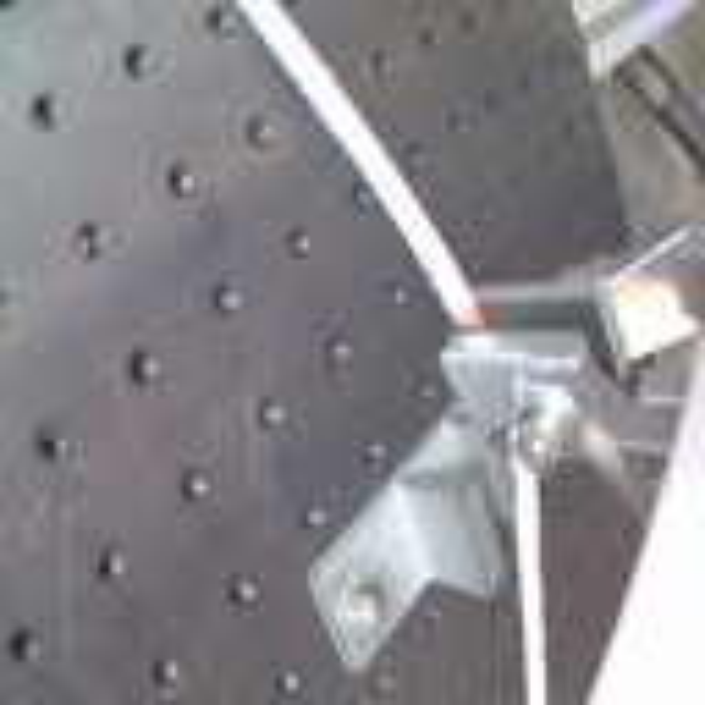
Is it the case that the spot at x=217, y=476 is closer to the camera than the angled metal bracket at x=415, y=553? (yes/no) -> Yes.
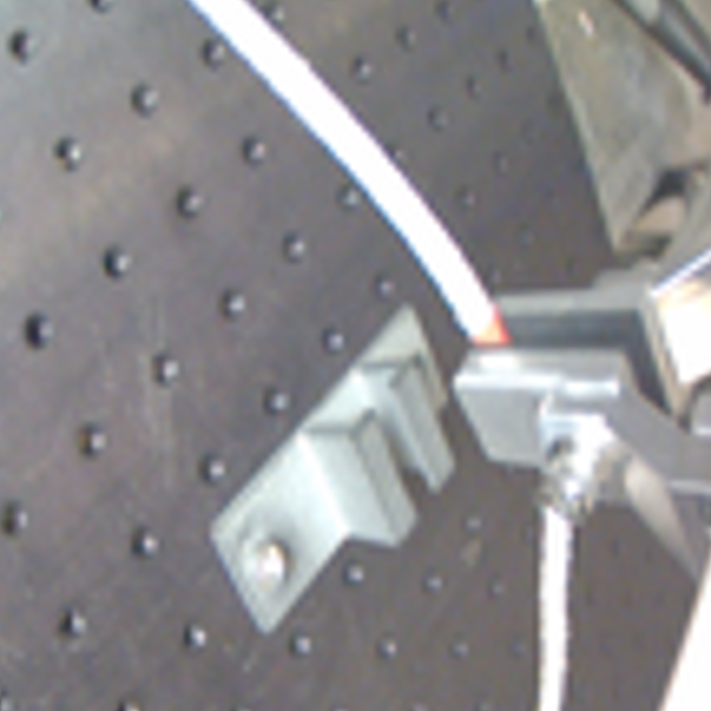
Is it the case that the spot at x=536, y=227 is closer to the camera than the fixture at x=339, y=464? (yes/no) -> No.
